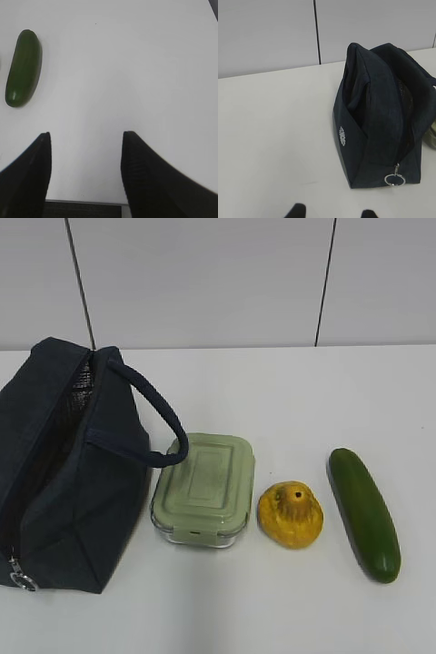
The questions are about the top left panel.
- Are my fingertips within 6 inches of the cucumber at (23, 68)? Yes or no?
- no
